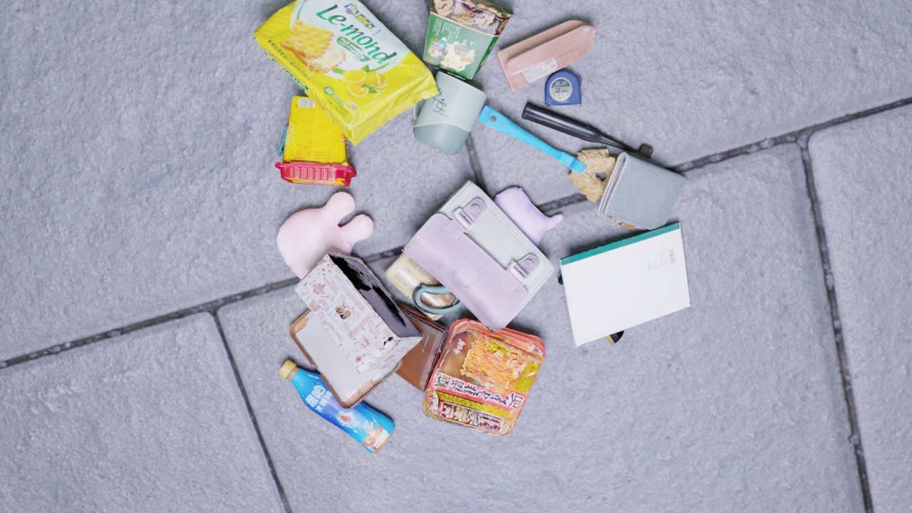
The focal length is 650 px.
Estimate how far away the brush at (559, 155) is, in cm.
101.2
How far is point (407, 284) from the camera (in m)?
1.04
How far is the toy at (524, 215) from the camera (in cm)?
104.4
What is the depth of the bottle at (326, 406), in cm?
112.0
